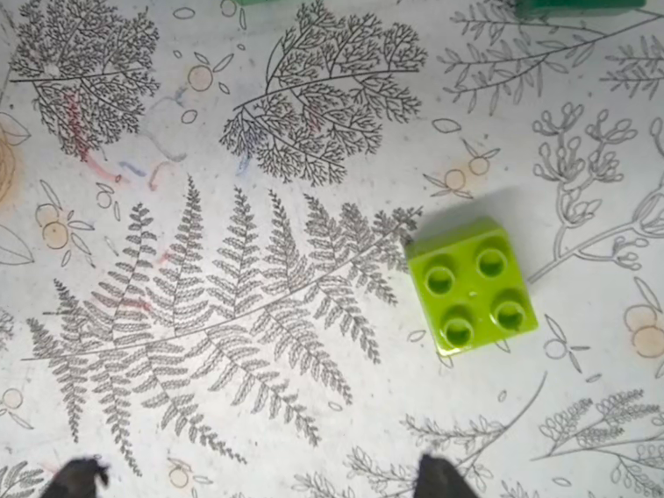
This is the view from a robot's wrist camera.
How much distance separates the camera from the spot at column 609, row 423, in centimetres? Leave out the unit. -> 22.5
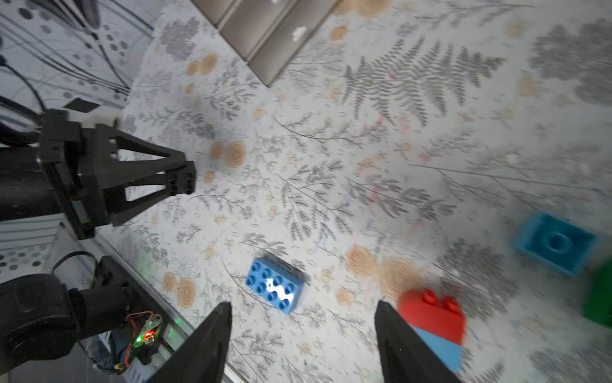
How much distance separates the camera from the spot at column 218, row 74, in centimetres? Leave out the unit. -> 36.6
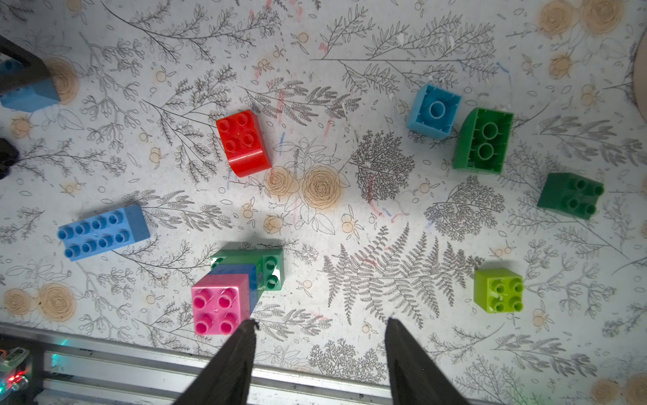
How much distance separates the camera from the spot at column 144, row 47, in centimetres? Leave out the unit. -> 20.7
